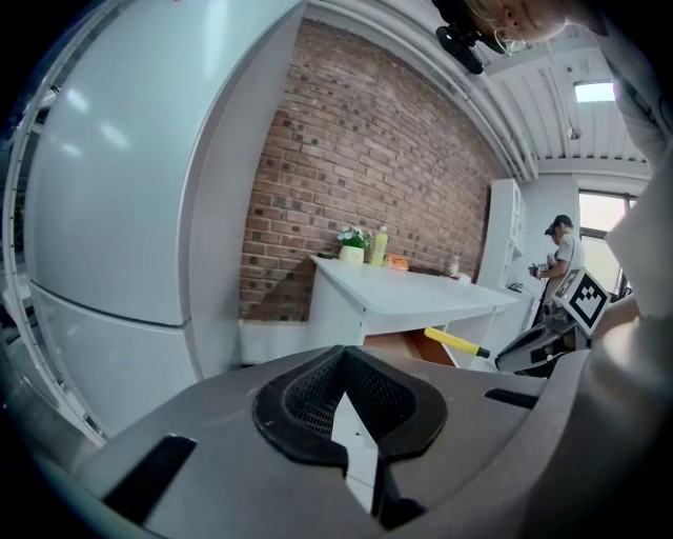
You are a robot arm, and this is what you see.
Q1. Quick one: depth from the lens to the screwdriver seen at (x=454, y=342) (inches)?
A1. Roughly 8 inches from the viewpoint.

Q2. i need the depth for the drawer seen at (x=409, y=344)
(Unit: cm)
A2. I'd estimate 50 centimeters.

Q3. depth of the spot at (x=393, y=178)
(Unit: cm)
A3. The camera is 88 centimeters from the spot at (x=393, y=178).

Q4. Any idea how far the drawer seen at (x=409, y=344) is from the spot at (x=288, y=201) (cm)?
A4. Approximately 79 centimeters.

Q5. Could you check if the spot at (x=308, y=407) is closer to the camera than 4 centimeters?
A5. no

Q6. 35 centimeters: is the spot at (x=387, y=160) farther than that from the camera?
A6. yes

